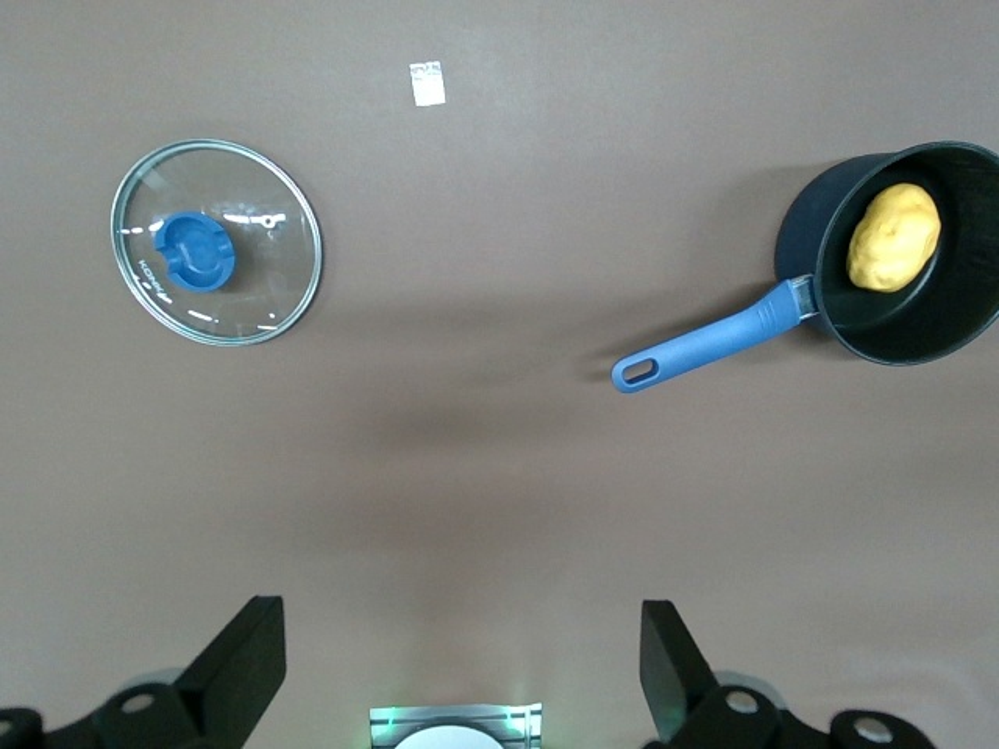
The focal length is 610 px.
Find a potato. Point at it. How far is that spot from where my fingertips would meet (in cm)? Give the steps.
Where the fingertips would meet: pixel (466, 609), depth: about 16.4 cm
Potato: pixel (892, 237), depth: about 48.9 cm
Forward = object depth - fingertip depth = 48.9 - 16.4 = 32.5 cm
Right of the fingertips: about 32.6 cm
Down from the fingertips: about -17.9 cm
Straight-line distance = sqrt(forward^2 + right^2 + down^2) = sqrt(32.5^2 + 32.6^2 + (-17.9)^2) = 49.4 cm
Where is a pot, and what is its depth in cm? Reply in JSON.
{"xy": [943, 322], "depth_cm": 51.8}
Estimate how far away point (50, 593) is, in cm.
61.5
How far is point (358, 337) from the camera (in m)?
0.542
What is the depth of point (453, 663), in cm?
66.8
